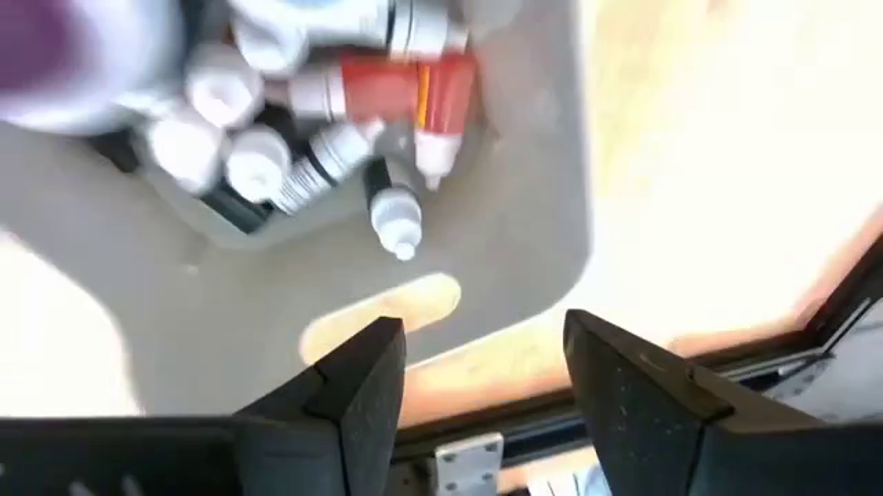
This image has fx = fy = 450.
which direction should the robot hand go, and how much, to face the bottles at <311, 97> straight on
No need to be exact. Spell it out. five centimetres left; five centimetres up
